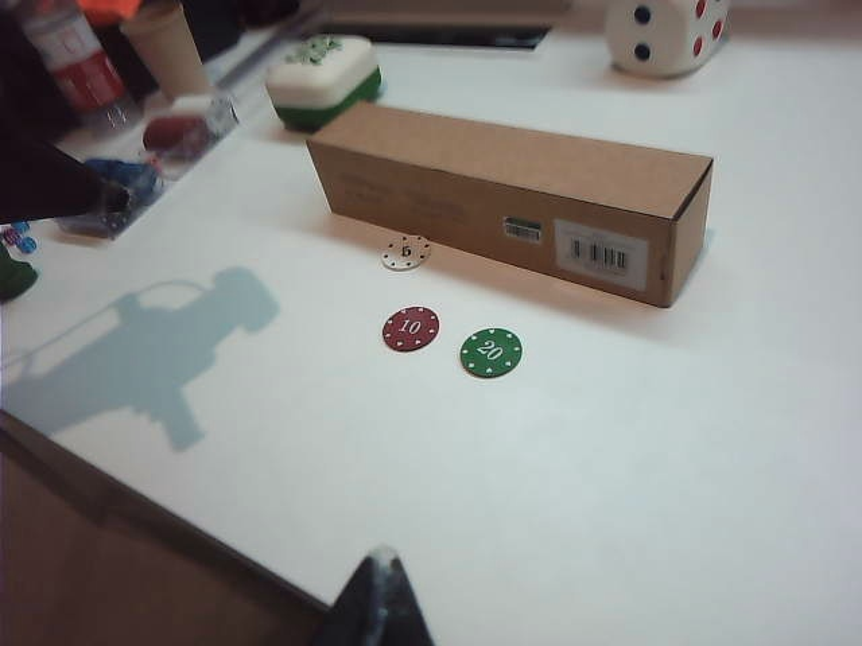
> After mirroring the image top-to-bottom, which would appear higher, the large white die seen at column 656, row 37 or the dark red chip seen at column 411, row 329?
the dark red chip
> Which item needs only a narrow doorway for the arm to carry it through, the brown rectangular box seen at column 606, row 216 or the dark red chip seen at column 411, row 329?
the dark red chip
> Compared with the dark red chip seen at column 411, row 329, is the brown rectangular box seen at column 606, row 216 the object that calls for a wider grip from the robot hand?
yes
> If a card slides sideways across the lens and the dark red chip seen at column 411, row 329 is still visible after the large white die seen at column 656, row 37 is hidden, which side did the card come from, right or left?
right
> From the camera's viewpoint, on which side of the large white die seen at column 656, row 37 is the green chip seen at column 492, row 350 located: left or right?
left
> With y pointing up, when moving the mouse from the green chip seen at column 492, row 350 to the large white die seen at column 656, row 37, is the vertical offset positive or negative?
positive
